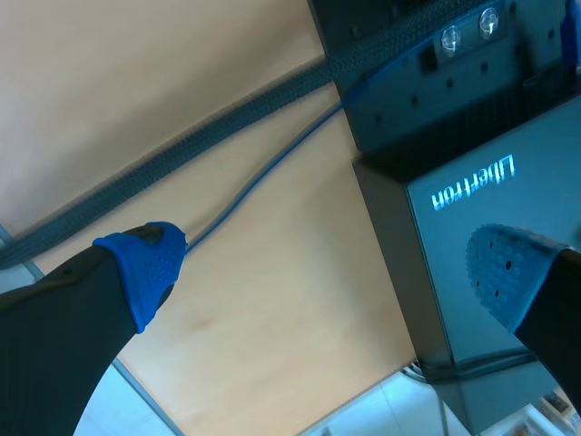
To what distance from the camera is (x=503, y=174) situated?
215mm

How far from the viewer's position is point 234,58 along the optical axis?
226 mm

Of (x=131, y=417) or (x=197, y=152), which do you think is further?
(x=131, y=417)

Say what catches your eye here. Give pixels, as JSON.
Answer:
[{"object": "black box", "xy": [472, 228]}]

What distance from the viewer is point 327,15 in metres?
0.226

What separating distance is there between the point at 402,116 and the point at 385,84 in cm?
2.8

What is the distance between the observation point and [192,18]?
213mm

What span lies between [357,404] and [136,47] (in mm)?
366

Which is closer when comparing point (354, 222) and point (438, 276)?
point (438, 276)

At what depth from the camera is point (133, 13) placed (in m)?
0.204

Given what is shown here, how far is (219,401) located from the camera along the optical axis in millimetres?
318

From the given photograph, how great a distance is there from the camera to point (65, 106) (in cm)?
21.1

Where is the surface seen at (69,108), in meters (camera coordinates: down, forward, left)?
(-0.070, 0.212, 0.134)

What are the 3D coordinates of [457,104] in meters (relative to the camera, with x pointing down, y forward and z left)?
(-0.091, 0.269, -0.124)

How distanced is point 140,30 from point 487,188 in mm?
227

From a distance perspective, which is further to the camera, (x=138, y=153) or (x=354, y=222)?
(x=354, y=222)

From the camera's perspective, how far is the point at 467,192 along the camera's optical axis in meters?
0.213

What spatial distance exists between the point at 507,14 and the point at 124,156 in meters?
0.282
